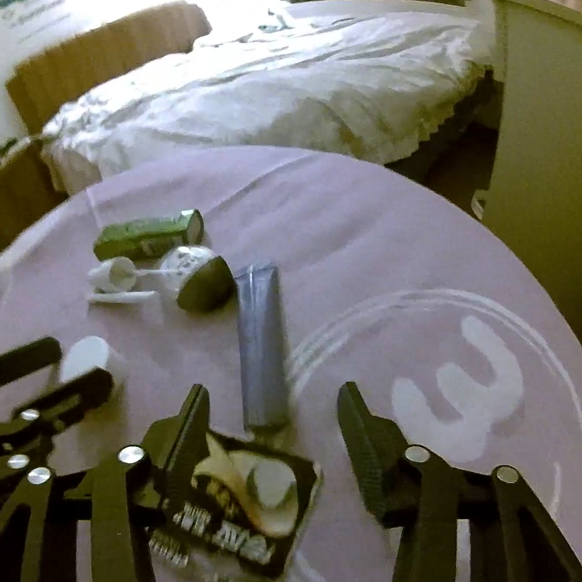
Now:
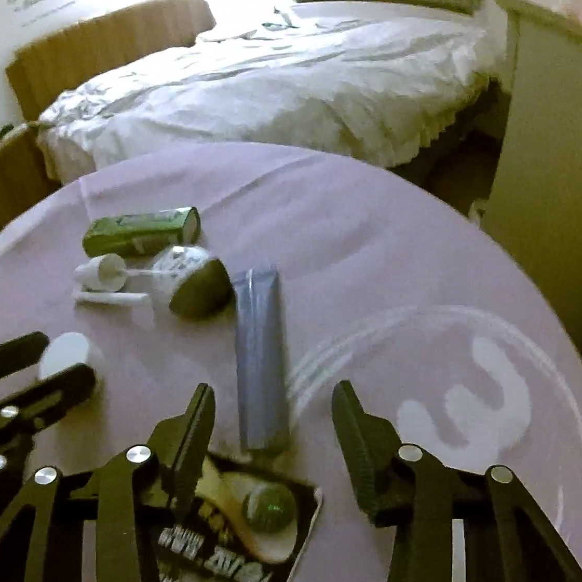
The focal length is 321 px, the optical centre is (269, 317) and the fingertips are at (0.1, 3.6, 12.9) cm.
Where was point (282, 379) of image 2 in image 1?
[282, 363]
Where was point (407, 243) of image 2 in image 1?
[403, 235]
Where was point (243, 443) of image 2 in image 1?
[246, 423]
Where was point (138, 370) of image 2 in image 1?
[150, 364]
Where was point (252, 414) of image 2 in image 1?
[253, 397]
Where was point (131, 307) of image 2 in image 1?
[141, 304]
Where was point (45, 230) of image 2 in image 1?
[53, 240]
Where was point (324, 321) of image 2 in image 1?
[321, 308]
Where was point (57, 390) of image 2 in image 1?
[75, 394]
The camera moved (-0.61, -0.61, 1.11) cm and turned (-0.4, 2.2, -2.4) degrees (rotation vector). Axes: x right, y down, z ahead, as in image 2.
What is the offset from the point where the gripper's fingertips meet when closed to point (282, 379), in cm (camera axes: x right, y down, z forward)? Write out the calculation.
In image 1: (282, 363)
Lens distortion: small
With the camera's turn undone = (282, 363) rotated by (0.4, -2.2, 2.4) degrees = (268, 361)
Shift in y = 361 - 379 = -18 px
Pixels from centre = 361 - 317 = 44 px
Depth = (focal length * move down - pixels from centre * move ahead) / shift = (321 * (-0.61) - 44 * 1.11) / (-18) = (-195.81 - 48.84) / (-18) = -244.65 / (-18) = 13.6 cm
Right of the camera = (x - centre x) * depth / focal length = (282 - 269) * 13.6 / 321 = 0.6 cm
Down from the camera = (y - centre y) * depth / focal length = (379 - 317) * 13.6 / 321 = 2.6 cm
Offset = (right, down, depth) - fingertips = (0.6, 2.6, 13.6) - (0.1, 3.6, 12.9) = (0.5, -1.0, 0.7) cm
Would the fingertips close on that exact spot? maybe
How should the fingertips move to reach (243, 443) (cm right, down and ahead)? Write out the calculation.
In image 1: (246, 423)
Lens distortion: too large to triangulate
Estimated depth ~ 11.7 cm
Right of the camera ~ -1.0 cm
Down from the camera ~ 4.9 cm
Offset = (right, down, depth) - fingertips = (-1.0, 4.9, 11.7) - (0.1, 3.6, 12.9) = (-1.1, 1.3, -1.2) cm
Would the fingertips close on that exact spot? yes
